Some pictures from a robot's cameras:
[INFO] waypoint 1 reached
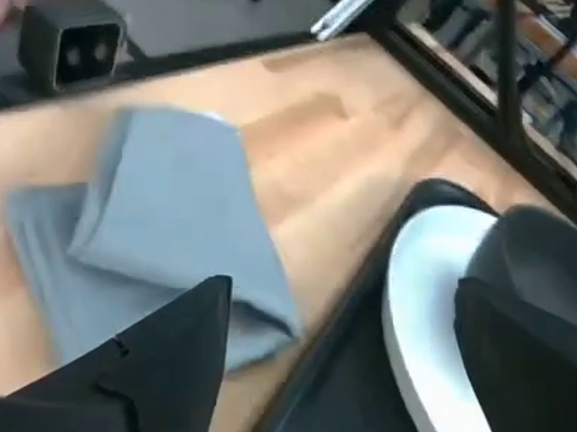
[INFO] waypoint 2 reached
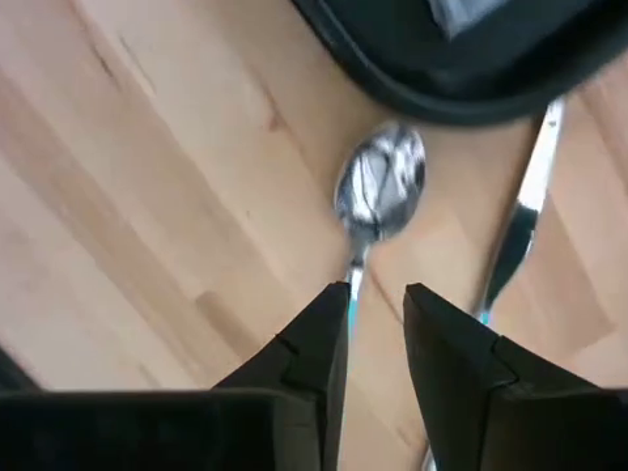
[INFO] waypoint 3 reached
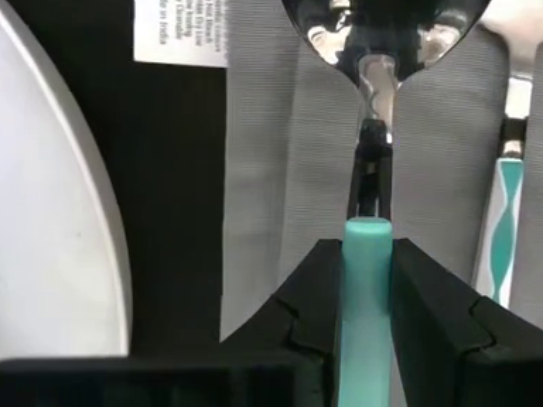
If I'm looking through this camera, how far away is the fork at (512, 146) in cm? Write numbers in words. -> Eleven centimetres.
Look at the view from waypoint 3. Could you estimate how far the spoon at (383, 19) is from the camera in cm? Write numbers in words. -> Nine centimetres.
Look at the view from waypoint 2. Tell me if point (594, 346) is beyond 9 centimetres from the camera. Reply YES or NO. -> YES.
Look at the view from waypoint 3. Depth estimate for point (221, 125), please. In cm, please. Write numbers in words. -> Thirteen centimetres.
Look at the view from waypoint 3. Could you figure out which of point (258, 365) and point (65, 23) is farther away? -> Point (65, 23).
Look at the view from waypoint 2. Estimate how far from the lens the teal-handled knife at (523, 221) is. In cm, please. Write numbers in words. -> Twenty centimetres.
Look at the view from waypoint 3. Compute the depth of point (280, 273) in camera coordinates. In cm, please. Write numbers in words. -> Fourteen centimetres.
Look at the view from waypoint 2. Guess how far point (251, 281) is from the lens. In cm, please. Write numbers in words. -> Twenty-one centimetres.
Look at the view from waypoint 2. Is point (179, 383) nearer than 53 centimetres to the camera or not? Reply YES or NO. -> YES.
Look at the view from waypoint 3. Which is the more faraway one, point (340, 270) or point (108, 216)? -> Point (108, 216).
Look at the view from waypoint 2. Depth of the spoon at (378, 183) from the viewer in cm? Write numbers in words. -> Eighteen centimetres.
